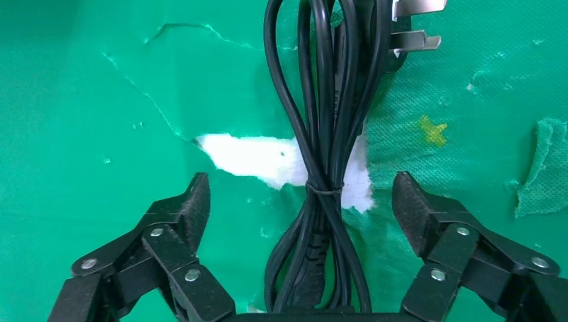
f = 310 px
- closer one? pixel (x=38, y=238) / pixel (x=461, y=105)
- Pixel (x=461, y=105) is closest.
- What is the distance between the camera and pixel (x=249, y=48)?
- 18.1 cm, roughly.
- Pixel (x=461, y=105) and pixel (x=379, y=176): distance?
- Just about 5.6 cm.
- What distance is pixel (x=380, y=137) from the camera at?
- Somewhere near 17.2 cm.
- Find the distance between pixel (x=517, y=123) and the camera.
- It's roughly 15.4 cm from the lens.
- 45 cm: is pixel (x=284, y=141) farther than that from the camera?
- No
